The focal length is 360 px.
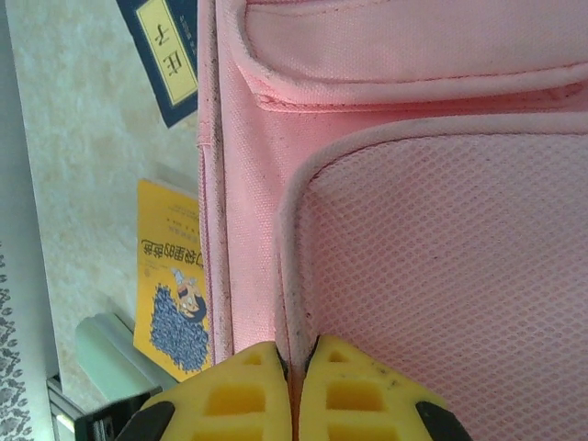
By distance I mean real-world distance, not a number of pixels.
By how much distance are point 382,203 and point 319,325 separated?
0.034m

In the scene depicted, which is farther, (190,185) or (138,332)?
(138,332)

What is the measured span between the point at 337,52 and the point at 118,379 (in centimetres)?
44.8

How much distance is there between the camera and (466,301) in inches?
3.53

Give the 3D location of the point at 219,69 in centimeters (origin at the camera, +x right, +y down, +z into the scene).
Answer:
(-2.5, -5.1, 11.9)

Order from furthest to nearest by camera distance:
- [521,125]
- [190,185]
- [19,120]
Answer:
1. [19,120]
2. [190,185]
3. [521,125]

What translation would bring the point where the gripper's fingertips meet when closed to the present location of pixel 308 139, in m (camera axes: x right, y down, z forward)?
(0.004, -0.061, 0.017)

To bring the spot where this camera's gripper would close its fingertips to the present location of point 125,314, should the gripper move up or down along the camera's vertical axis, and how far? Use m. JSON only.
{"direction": "down", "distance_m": 0.084}

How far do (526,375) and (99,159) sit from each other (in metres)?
0.481

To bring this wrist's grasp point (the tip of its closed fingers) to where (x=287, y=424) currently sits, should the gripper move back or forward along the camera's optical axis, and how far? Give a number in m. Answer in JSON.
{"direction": "back", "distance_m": 0.036}

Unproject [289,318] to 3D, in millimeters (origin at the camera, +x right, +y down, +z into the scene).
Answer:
(-1, 21, 81)

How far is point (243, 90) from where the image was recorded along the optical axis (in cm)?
11.5

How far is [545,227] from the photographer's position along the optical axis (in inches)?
3.48

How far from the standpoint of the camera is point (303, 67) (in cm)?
10.8

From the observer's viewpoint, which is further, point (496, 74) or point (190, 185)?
point (190, 185)

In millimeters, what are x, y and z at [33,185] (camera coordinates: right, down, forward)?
(-415, -62, 569)

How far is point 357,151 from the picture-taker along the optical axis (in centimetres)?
9.0

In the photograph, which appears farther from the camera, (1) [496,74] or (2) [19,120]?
(2) [19,120]

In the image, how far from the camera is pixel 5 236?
0.599m

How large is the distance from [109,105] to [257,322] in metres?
0.405

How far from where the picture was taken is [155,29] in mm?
306

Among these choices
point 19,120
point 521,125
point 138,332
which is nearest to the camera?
point 521,125

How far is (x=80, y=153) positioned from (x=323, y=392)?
1.672 feet

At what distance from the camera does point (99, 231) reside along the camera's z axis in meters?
0.476

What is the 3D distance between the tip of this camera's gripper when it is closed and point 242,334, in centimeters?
2.4

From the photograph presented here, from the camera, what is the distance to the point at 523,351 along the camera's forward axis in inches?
3.46

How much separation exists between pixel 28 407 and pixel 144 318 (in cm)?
46.0
